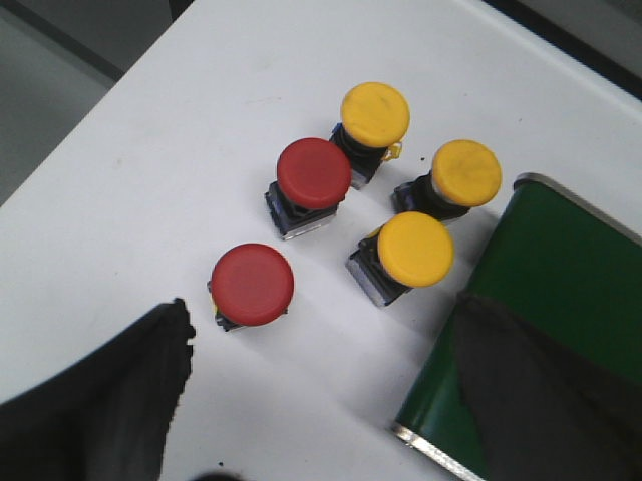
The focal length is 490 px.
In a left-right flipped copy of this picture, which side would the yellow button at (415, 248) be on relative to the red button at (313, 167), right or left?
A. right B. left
B
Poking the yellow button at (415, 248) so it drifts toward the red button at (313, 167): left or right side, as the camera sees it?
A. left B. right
B
